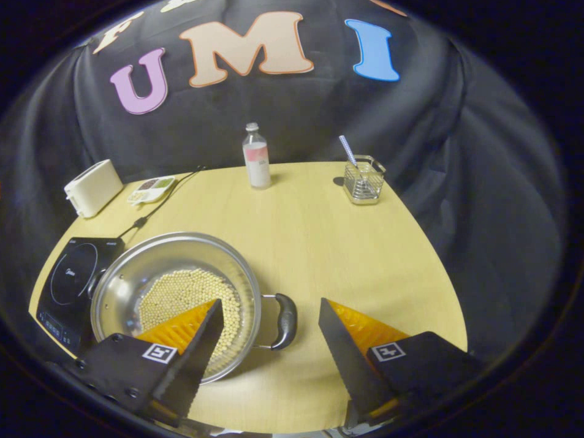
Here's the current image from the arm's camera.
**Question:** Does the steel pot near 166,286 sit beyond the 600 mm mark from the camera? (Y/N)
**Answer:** N.

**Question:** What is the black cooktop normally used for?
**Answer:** Heating pots and pans

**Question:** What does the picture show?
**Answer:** A two-jawed gripper reaches over a light wooden table holding a metal pot of small pale balls, a black cooktop, a bottle and a wire basket, with colorful letters on a dark curtain behind.

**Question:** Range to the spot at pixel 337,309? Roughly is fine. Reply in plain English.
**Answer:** From the viewpoint of this photo, the spot at pixel 337,309 is 122 mm away.

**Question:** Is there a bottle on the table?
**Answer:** Yes, a bottle is standing near the back of the table.

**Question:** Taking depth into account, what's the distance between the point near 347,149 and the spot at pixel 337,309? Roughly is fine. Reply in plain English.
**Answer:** The real-world distance between the point near 347,149 and the spot at pixel 337,309 is approximately 451 mm.

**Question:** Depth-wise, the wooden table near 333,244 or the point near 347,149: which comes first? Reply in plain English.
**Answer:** Looking at the wooden table near 333,244 and the point near 347,149, the camera sits closer to the wooden table.

